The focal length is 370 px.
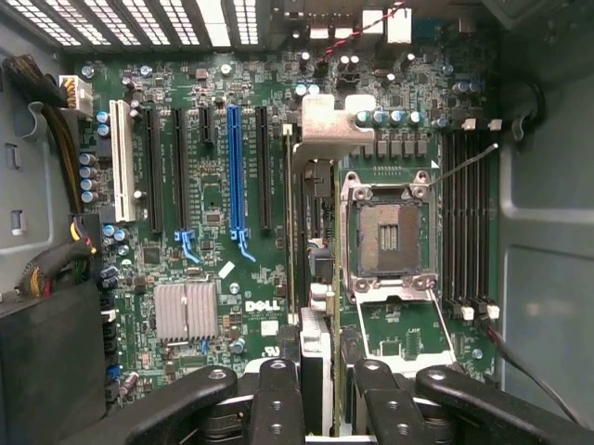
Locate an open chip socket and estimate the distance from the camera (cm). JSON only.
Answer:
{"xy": [384, 228], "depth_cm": 28.5}

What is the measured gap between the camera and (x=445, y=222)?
0.287m

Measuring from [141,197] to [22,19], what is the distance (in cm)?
12.3

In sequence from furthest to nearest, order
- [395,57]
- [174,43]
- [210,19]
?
[395,57]
[174,43]
[210,19]

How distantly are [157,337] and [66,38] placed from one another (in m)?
0.218

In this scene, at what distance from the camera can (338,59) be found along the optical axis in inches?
10.79

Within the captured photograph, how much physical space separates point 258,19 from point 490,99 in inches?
7.43

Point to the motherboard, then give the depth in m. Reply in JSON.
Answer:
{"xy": [214, 184], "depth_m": 0.275}

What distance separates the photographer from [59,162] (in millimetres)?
255

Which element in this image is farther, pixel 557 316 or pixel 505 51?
pixel 505 51

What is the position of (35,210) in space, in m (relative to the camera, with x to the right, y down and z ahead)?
(-0.165, -0.010, 0.229)

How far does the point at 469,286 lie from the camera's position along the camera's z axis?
0.291m

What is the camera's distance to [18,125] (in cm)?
21.5

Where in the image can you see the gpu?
(314, 277)

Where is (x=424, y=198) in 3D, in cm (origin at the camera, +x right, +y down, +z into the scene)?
(10.0, -2.2, 28.4)

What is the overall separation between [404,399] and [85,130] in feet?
0.916

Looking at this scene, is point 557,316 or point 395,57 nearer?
point 557,316

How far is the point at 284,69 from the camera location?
0.274m

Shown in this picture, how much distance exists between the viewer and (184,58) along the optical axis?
0.269 m

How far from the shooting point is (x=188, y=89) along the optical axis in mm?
270
